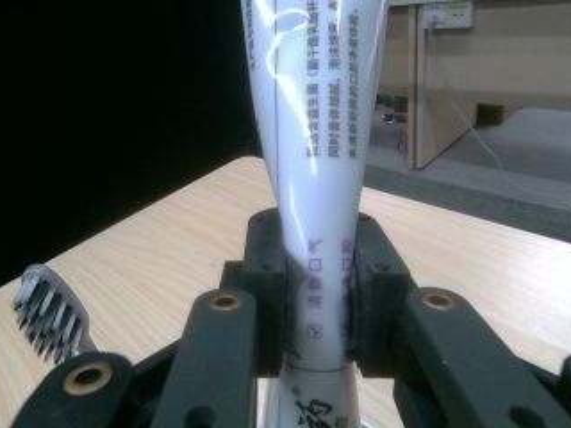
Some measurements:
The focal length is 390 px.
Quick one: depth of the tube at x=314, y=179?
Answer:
About 3.0 inches.
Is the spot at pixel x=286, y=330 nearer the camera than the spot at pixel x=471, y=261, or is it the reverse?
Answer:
The spot at pixel x=286, y=330 is in front.
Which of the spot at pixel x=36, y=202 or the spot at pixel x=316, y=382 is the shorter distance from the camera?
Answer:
The spot at pixel x=316, y=382 is nearer the lens.
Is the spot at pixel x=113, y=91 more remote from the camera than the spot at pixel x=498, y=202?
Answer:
no
